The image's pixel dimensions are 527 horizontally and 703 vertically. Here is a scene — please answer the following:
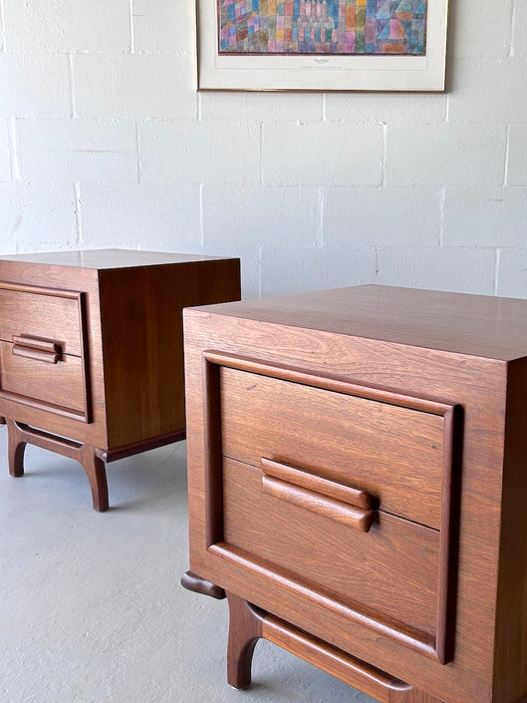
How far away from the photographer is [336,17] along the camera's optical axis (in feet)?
8.02

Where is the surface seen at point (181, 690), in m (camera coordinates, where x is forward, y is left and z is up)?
(1.23, 0.13, -0.54)

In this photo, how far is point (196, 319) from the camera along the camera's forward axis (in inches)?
44.6

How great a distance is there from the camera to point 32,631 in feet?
4.64

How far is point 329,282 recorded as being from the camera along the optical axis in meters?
2.63

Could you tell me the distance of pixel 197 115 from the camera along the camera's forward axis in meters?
2.56

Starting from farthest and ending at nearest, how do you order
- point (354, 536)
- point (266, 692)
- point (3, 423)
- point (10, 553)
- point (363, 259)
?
1. point (363, 259)
2. point (3, 423)
3. point (10, 553)
4. point (266, 692)
5. point (354, 536)

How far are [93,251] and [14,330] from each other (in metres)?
0.45

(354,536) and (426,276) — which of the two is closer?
(354,536)

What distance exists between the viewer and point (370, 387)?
92 centimetres

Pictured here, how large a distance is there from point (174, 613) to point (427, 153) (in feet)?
5.65

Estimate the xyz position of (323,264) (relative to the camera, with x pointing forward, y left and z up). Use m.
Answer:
(2.62, -0.21, 0.30)

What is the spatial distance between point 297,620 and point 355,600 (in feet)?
0.38

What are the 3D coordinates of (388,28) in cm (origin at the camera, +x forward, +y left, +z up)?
(243, -40, 103)

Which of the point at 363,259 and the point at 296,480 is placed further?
the point at 363,259

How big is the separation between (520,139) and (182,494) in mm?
1583

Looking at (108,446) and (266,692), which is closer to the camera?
(266,692)

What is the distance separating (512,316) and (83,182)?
1922 mm

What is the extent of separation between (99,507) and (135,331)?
1.51ft

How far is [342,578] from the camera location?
3.29ft

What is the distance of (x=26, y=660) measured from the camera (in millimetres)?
1324

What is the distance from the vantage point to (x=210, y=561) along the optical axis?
3.88ft

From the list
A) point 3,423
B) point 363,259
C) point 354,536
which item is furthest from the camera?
point 363,259
